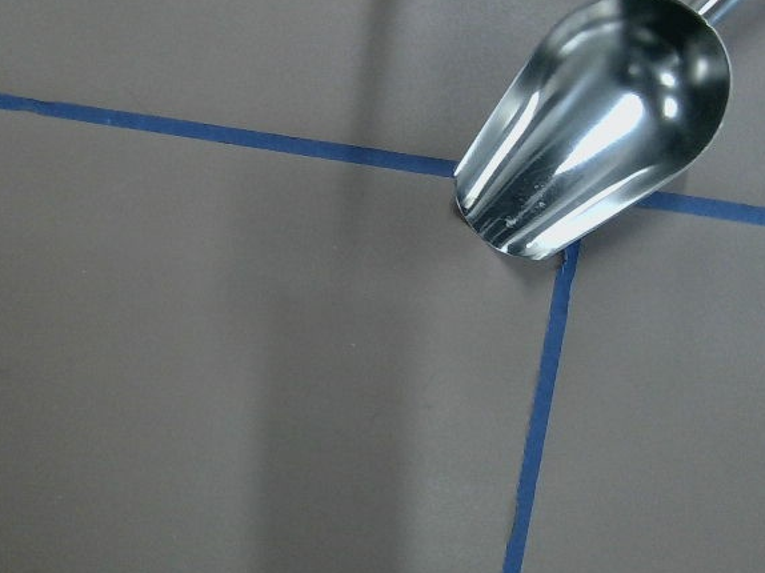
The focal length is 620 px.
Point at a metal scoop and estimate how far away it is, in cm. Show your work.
Location: (616, 103)
Opposite edges: (556, 26), (703, 148)
Span in pixels = √((703 − 556)² + (148 − 26)²) = 191 px
Actual span ≈ 9.5 cm
Depth = focal length × actual span ÷ span in pixels = 620 × 9.5 ÷ 191 = 30.8 cm
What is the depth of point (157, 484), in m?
0.379
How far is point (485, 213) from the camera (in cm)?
34.4
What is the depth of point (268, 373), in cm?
37.1
